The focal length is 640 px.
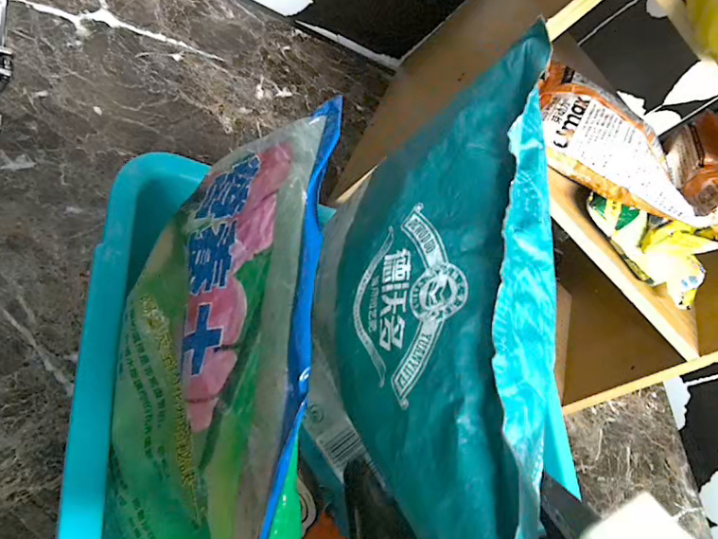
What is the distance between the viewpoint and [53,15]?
0.470 m

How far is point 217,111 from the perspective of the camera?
53.1cm

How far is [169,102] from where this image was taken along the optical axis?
1.661ft

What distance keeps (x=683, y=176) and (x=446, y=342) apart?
1.360ft

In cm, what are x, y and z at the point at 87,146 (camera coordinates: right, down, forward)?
(-18.3, -8.0, 44.8)

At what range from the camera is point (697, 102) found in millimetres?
875

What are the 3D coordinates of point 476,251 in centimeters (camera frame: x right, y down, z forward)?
(3.2, -0.5, 16.7)

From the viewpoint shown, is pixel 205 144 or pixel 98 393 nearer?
pixel 98 393

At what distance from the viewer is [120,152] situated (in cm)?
46.3

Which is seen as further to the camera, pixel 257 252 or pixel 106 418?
pixel 106 418

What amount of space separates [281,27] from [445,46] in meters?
0.160

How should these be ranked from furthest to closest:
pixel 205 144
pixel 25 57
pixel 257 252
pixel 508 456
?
pixel 205 144
pixel 25 57
pixel 257 252
pixel 508 456

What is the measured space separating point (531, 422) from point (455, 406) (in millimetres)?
20

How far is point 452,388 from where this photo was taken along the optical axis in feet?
0.533

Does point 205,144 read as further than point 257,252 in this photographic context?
Yes

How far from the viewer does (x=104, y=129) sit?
0.462 metres

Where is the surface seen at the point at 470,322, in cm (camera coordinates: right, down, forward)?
(2.9, 1.2, 16.3)

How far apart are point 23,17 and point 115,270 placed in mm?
249

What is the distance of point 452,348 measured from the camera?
165mm

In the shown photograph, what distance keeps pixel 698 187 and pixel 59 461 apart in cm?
47.0

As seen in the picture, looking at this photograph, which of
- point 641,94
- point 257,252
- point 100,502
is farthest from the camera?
point 641,94

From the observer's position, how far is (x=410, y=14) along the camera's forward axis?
675 millimetres

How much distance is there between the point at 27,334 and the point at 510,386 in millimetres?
316
